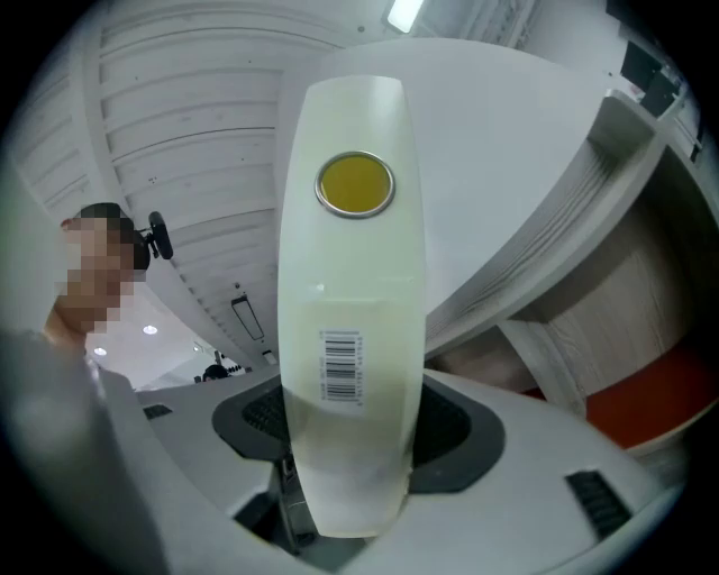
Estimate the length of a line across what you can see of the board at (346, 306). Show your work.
Physical size ≈ 7.3 cm
Opposite edges: (278, 306), (424, 306)
Apparent size = 424 - 278 = 146 px
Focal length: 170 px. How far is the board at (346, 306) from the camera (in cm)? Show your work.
Distance from the camera = focal length × physical size / apparent size = 170 × 7.3 / 146 = 8.5 cm
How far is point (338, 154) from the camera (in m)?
0.084
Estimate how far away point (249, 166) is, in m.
1.063
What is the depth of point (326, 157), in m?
0.084
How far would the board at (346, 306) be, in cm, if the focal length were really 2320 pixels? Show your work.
Distance from the camera = focal length × physical size / apparent size = 2320 × 7.3 / 146 = 116.0 cm
